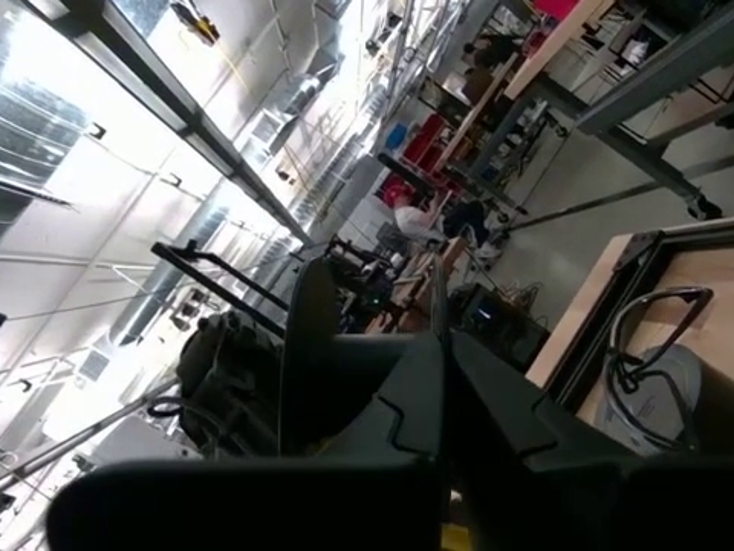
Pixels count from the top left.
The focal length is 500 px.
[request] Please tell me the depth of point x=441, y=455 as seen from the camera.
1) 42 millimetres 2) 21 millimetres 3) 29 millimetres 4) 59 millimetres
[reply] 4
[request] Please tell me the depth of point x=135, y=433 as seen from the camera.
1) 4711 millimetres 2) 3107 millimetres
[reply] 1
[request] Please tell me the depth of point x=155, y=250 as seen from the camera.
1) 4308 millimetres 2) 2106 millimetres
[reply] 2
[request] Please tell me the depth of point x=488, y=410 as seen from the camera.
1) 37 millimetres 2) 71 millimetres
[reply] 2
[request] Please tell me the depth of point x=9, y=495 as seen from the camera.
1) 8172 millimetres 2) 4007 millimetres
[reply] 2
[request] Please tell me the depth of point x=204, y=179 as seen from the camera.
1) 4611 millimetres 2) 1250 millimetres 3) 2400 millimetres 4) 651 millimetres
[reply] 1
